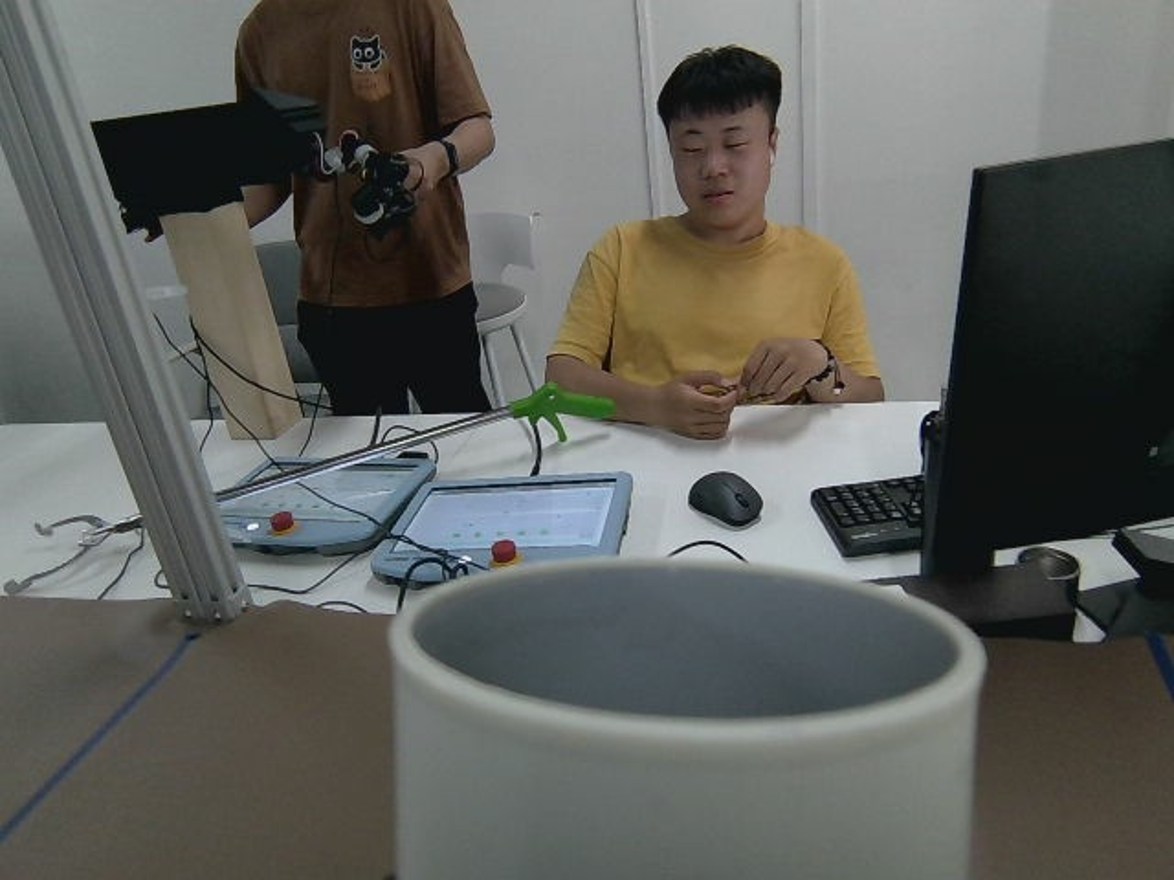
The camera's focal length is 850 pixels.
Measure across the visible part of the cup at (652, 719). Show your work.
Real size: about 8.1 cm
Opposite edges: (395, 719), (974, 719)
Apparent size = 974 - 395 = 579 px
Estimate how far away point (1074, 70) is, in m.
2.110
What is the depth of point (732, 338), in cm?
143.2
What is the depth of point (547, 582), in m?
0.159
